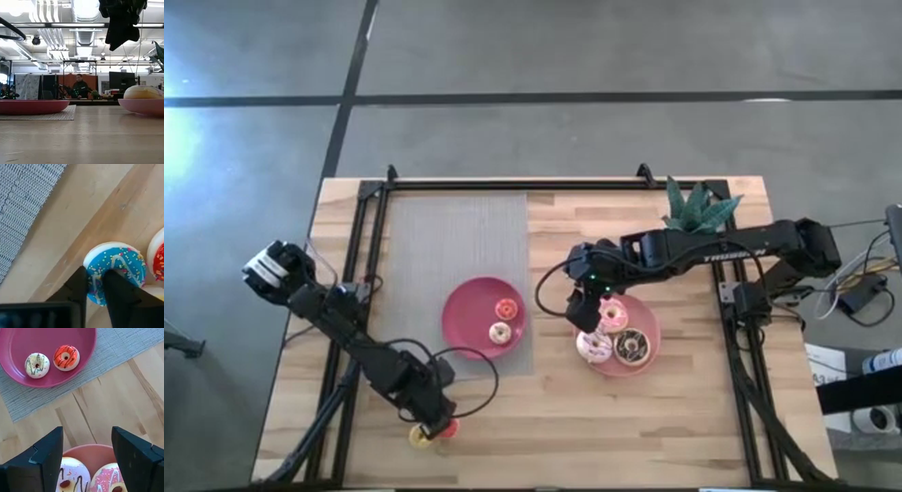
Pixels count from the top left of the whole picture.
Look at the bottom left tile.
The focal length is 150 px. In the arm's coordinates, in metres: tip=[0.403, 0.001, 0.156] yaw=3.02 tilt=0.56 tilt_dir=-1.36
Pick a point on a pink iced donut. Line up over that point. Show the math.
Pink iced donut: at (110, 480)
Where the gripper would land: (99, 435)
Offset right in the image ~ 0.017 m
Offset up in the image ~ -0.064 m
Image right, in the arm's axes = (cos(yaw), sin(yaw)) = (cos(3.02), sin(3.02)) = (-0.993, 0.121)
Image up, in the arm's axes = (-sin(yaw), cos(yaw)) = (-0.121, -0.993)
Move = offset right * image right + offset up * image up = 0.017 * (-0.993, 0.121) + (-0.064) * (-0.121, -0.993) = (-0.009, 0.066) m
Goal = tip + move = (0.403, 0.001) + (-0.009, 0.066) = (0.394, 0.067) m
Distance to move = sqrt((-0.009)**2 + 0.066**2) = 0.067 m
Lined up to begin with (within 0.02 m)? 0.067 >= 0.02, so no
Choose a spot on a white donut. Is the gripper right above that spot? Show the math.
White donut: at (37, 365)
Where the gripper would land: (99, 435)
Offset right in the image ~ -0.115 m
Offset up in the image ~ 0.134 m
Image right, in the arm's axes = (cos(yaw), sin(yaw)) = (cos(3.02), sin(3.02)) = (-0.993, 0.121)
Image up, in the arm's axes = (-sin(yaw), cos(yaw)) = (-0.121, -0.993)
Move = offset right * image right + offset up * image up = -0.115 * (-0.993, 0.121) + 0.134 * (-0.121, -0.993) = (0.098, -0.147) m
Goal = tip + move = (0.403, 0.001) + (0.098, -0.147) = (0.501, -0.146) m
Distance to move = sqrt(0.098**2 + (-0.147)**2) = 0.177 m
Lined up (within 0.02 m)? 0.177 >= 0.02, so no
